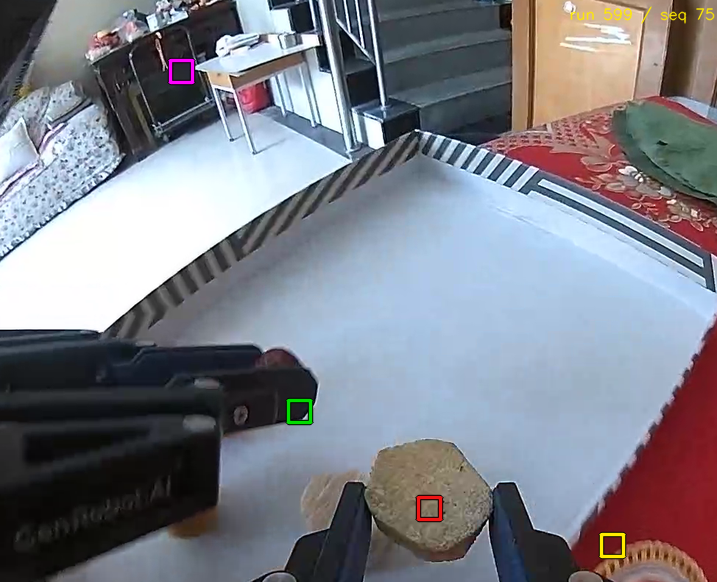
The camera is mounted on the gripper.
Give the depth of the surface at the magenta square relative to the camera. It's roughly 2707 millimetres from the lens.
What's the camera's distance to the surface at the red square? Roughly 103 millimetres.
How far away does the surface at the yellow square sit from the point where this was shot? Depth: 130 millimetres.
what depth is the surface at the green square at Approximately 151 millimetres.
